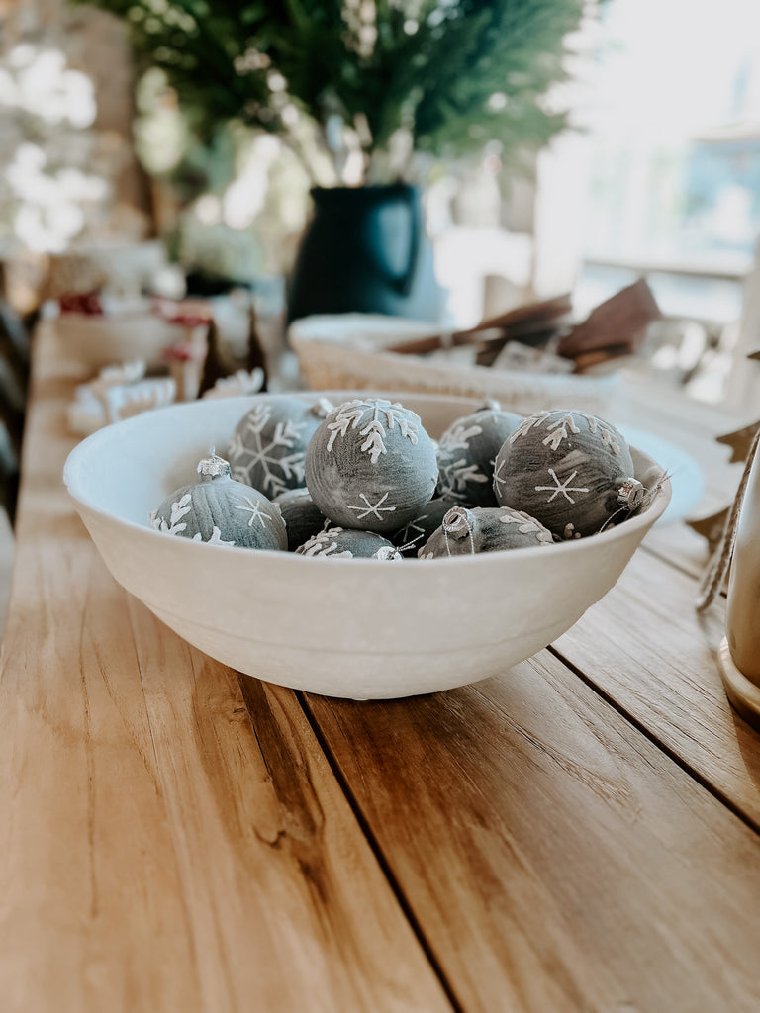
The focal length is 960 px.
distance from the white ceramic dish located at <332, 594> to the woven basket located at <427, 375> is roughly 50.4 centimeters
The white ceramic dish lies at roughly 45.1 centimeters from the camera.
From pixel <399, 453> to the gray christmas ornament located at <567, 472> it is 9.6 centimeters.
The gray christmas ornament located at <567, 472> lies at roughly 54.2 centimeters from the camera.
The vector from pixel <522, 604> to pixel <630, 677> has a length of 17.3 centimeters.
